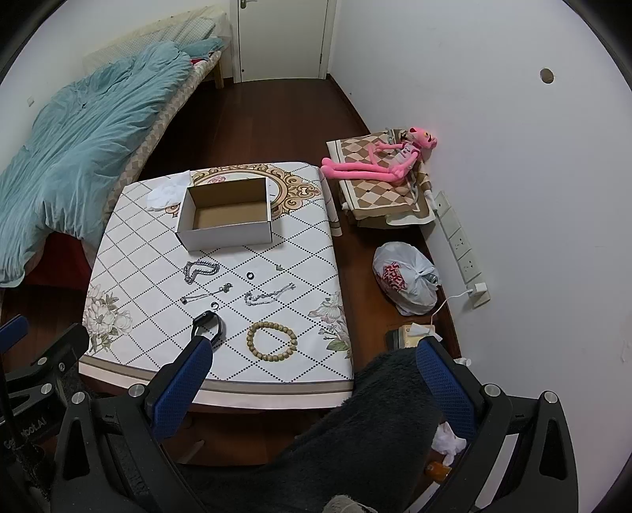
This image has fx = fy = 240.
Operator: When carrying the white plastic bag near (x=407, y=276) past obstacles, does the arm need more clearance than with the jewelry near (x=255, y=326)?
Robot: Yes.
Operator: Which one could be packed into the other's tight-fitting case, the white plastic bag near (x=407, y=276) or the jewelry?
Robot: The jewelry.
